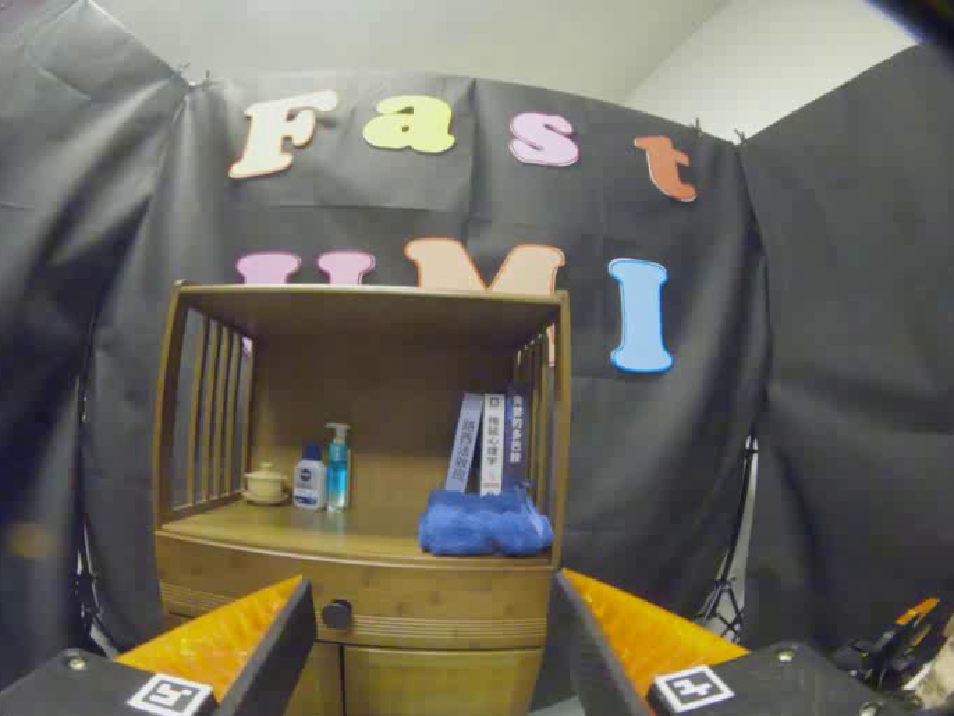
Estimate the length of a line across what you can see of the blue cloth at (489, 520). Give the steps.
True size ~ 16.3 cm
Endpoints: (421, 520), (548, 520)
Size in the image = 548 - 421 = 127 px
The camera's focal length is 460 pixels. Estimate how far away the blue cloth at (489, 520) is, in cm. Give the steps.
Depth = focal length * true size / size in the image = 460 * 16.3 / 127 = 59.0 cm
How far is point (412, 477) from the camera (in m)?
0.910
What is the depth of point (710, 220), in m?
1.034
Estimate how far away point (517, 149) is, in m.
1.004
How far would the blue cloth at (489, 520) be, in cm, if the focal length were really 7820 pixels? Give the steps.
Depth = focal length * true size / size in the image = 7820 * 16.3 / 127 = 1003.7 cm
